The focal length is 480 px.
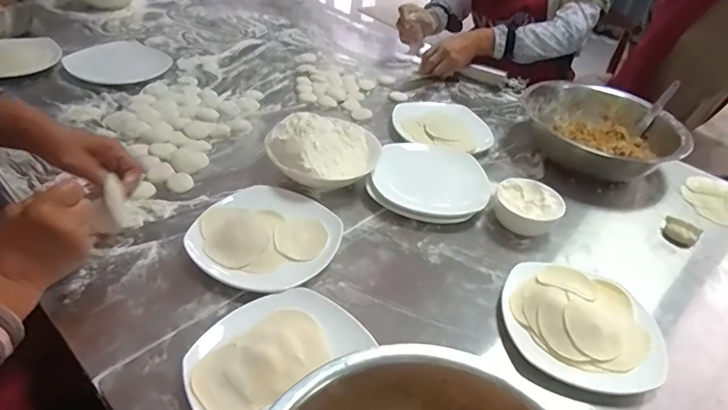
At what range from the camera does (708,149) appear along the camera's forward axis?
1.317 m

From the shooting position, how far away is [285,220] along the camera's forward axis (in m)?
0.639

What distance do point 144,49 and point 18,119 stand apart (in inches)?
20.09

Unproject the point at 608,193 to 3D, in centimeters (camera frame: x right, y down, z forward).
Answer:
(42.1, -1.8, 82.6)

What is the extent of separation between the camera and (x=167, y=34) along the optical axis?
1150 mm

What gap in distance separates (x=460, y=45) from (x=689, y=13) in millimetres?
506

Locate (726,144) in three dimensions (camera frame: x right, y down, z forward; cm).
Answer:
(97.8, -16.1, 129.9)

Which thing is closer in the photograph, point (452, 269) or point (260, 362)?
point (260, 362)

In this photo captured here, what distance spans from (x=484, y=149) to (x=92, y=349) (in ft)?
2.151

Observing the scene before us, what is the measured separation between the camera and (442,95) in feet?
3.414

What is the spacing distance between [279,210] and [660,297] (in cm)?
52.2

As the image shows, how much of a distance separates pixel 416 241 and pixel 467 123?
1.022 feet

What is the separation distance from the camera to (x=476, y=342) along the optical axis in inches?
21.26

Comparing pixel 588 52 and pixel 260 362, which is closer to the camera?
pixel 260 362

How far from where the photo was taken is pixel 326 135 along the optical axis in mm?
744

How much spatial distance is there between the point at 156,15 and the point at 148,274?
35.82 inches

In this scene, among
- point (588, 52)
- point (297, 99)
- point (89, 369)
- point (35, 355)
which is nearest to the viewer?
point (89, 369)

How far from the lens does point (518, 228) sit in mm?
704

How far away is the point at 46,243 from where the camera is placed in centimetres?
45.9

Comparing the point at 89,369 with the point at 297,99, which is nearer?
the point at 89,369

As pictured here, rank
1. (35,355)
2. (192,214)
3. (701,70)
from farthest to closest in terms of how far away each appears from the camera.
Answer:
(701,70)
(192,214)
(35,355)

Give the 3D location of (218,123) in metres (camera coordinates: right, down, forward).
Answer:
(-0.247, -0.137, 0.825)

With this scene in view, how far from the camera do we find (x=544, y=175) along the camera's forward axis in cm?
83.9
